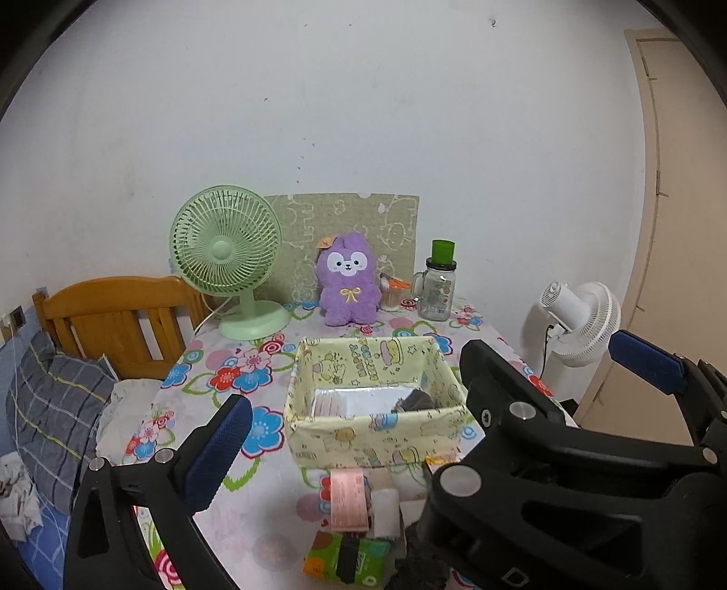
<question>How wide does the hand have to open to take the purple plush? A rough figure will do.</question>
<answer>12 cm</answer>
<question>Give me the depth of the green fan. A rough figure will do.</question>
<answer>43 cm</answer>
